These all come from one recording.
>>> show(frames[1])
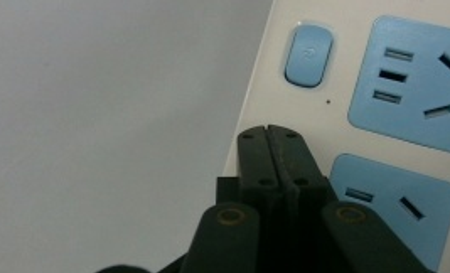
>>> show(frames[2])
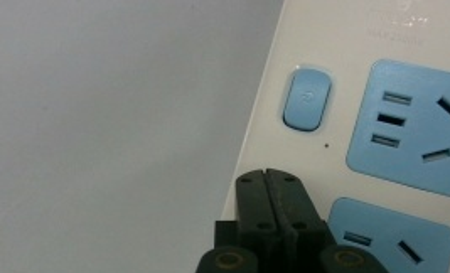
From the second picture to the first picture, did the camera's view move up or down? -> Down.
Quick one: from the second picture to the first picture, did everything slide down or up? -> Up.
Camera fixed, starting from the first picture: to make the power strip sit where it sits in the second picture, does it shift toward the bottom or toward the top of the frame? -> Toward the bottom.
